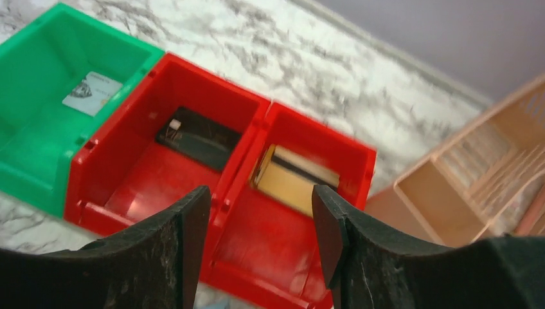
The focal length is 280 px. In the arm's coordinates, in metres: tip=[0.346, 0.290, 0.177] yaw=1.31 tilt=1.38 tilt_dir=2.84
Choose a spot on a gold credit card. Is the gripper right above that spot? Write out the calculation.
Gold credit card: pixel (286, 176)
Where the gripper would land: (237, 247)
Gap right in the picture ≈ 0.051 m
Gap up in the picture ≈ 0.079 m
Picture right, in the arm's axes = (cos(yaw), sin(yaw)) = (cos(1.31), sin(1.31)) = (0.258, 0.966)
Picture up, in the arm's axes = (-sin(yaw), cos(yaw)) = (-0.966, 0.258)
Move = gap right × picture right + gap up × picture up = 0.051 × (0.258, 0.966) + 0.079 × (-0.966, 0.258) = (-0.063, 0.070) m
Target = tip + move = (0.346, 0.290) + (-0.063, 0.070) = (0.283, 0.360) m
Distance to move = √((-0.063)² + 0.070²) = 0.094 m
Lined up (within 0.02 m)? 0.094 ≥ 0.02, so no
